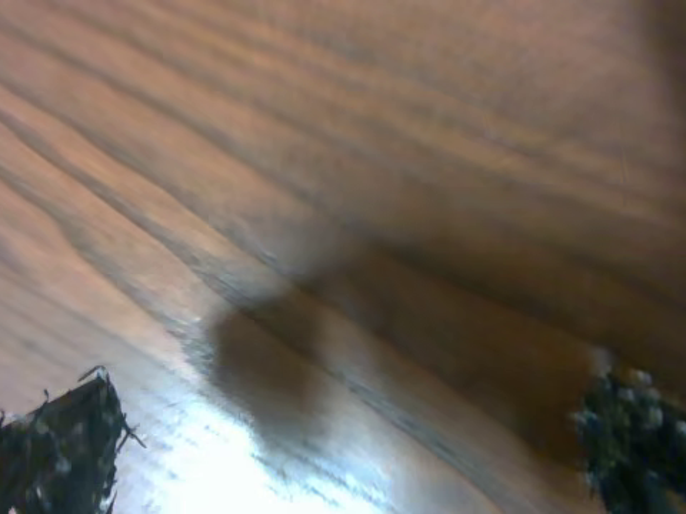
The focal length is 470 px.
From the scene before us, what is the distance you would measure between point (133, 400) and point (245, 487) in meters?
0.038

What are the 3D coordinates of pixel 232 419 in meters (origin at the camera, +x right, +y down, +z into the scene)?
(-0.028, 0.042, 0.119)

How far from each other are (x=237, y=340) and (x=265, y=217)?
0.106 ft

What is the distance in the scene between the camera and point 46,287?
0.437 feet

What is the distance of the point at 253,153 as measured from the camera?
0.391ft

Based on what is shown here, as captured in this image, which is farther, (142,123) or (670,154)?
(142,123)

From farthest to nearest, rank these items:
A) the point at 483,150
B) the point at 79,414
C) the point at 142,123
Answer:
the point at 142,123, the point at 483,150, the point at 79,414

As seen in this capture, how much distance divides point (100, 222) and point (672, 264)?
141mm

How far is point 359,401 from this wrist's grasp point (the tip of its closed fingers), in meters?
0.017

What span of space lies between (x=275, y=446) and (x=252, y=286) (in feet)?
0.133

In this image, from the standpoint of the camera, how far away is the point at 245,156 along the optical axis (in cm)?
12.0

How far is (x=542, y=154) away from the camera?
0.339 feet

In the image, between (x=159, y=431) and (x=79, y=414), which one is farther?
(x=159, y=431)

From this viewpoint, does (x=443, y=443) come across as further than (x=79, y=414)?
Yes

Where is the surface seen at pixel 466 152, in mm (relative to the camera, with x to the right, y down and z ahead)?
(29, -24, 107)

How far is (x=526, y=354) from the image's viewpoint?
0.103 m

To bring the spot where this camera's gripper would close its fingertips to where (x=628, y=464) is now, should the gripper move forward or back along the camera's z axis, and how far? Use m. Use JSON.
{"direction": "back", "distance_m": 0.017}

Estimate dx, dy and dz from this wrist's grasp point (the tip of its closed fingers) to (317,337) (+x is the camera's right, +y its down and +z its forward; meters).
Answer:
(-0.006, -0.015, 0.019)

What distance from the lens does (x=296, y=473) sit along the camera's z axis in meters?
0.114

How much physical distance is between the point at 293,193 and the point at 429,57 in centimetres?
4.6

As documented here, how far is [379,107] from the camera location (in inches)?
4.41

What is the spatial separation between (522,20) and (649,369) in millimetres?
82

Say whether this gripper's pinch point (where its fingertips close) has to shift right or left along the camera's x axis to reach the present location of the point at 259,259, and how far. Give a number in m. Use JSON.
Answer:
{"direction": "left", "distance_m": 0.021}

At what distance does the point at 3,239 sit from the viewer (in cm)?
13.7

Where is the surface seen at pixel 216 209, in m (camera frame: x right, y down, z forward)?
(-0.033, -0.013, 0.121)

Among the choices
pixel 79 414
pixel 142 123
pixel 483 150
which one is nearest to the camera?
pixel 79 414

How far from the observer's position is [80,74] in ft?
0.434
